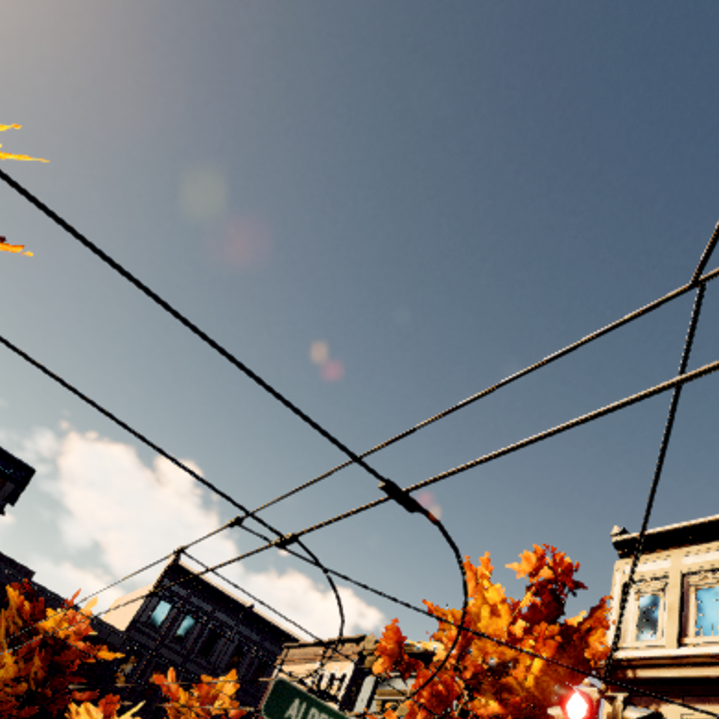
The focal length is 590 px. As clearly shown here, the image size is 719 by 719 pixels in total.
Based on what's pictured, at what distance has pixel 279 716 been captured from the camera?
20.8 feet

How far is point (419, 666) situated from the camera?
12369 millimetres

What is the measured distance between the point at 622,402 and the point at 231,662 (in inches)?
1339

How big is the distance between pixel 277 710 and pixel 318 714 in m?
0.55

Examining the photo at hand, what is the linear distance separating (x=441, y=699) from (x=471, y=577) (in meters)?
3.24

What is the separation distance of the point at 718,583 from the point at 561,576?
486 cm

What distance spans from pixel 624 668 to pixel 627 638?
40.0 inches

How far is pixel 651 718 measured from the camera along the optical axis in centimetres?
388

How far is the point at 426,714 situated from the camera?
1185 cm

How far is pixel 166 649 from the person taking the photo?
29171mm

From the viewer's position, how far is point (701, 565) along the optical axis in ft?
47.7

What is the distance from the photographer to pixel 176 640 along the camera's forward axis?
97.5 ft

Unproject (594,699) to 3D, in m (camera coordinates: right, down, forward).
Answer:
(1.74, 2.52, 3.96)

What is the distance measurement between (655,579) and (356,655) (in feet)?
44.5

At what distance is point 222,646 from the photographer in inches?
1213

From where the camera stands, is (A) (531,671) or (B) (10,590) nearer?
(A) (531,671)

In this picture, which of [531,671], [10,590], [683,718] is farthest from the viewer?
[10,590]

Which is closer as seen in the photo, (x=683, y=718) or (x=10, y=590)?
(x=683, y=718)

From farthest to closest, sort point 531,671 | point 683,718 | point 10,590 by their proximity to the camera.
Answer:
point 10,590, point 683,718, point 531,671

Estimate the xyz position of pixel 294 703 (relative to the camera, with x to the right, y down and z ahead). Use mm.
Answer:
(-769, 4093, 6492)

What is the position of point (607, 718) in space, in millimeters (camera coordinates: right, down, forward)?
(1952, 2822, 4177)

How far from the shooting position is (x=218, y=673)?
29919 mm
